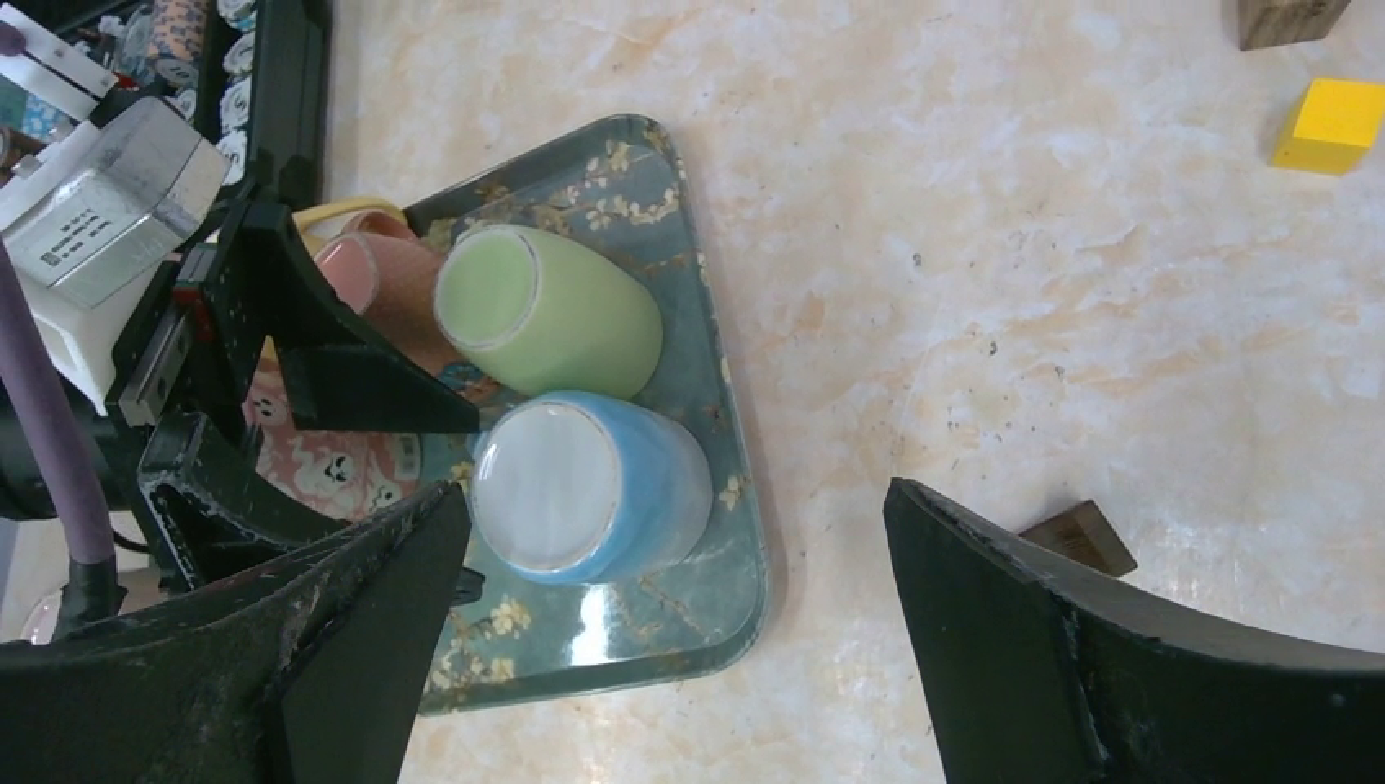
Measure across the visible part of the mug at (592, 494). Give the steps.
Real size ≈ 7.7 cm
Opposite edges: (592, 394), (592, 582)
Size in the image = 582 - 394 = 188 px
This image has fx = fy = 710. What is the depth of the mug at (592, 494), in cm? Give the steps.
Depth = focal length × real size / size in the image = 710 × 7.7 / 188 = 29.1 cm
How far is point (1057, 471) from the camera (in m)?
0.307
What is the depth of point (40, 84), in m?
0.168
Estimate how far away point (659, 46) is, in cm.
42.3
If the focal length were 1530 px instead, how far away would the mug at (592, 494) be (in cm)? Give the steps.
Depth = focal length × real size / size in the image = 1530 × 7.7 / 188 = 62.7 cm
